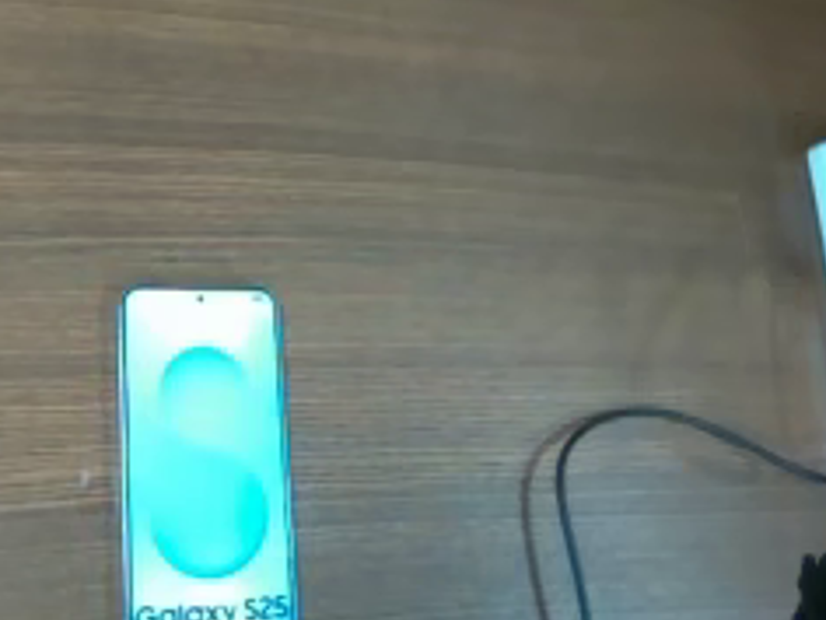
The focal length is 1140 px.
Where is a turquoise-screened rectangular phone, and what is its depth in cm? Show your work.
Pixel: (208, 544)
Edge pixels: (125, 468), (289, 464)
Size in the image = √((289 − 125)² + (468 − 464)²) = 164 px
Physical size ≈ 7.0 cm
Distance = focal length × physical size / size in the image = 1140 × 7.0 / 164 = 48.7 cm
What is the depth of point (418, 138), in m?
0.57
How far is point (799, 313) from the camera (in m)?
0.63
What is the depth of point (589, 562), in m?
0.53
